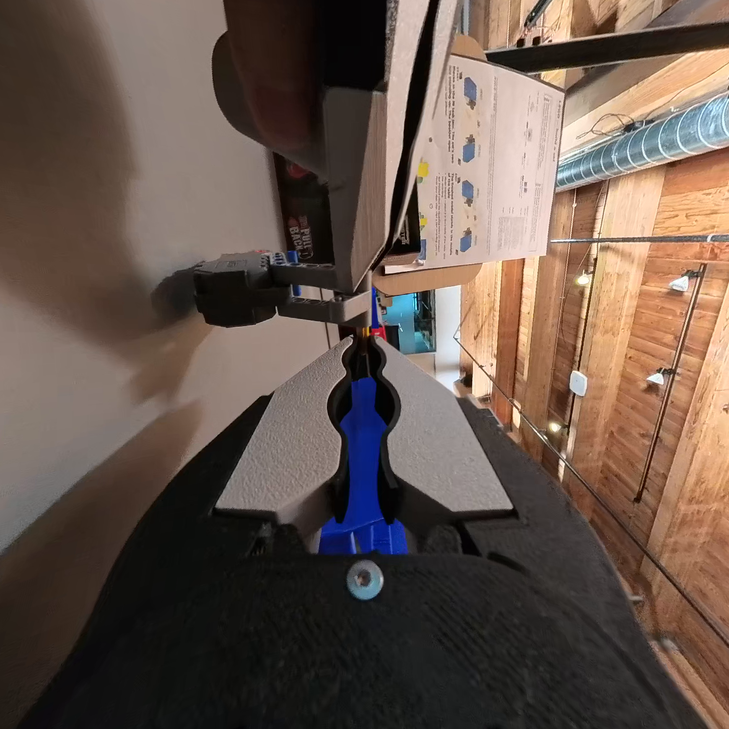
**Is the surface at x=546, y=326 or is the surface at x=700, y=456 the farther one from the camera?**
The surface at x=546, y=326.

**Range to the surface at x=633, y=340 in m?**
Looks like 3.21 metres.

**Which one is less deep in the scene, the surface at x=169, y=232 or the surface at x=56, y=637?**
Closer: the surface at x=56, y=637

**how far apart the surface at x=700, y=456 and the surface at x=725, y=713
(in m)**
It's about 2.32 metres.

